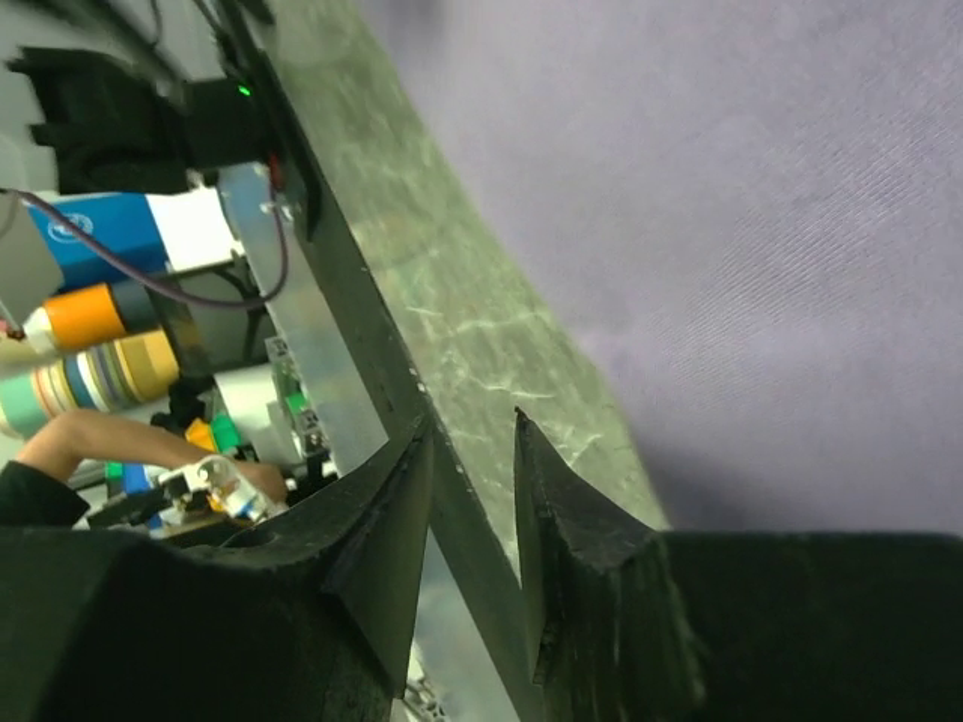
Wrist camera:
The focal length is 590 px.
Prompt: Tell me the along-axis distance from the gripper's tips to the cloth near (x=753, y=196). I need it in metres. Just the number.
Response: 0.017

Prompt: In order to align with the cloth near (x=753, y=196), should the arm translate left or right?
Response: right

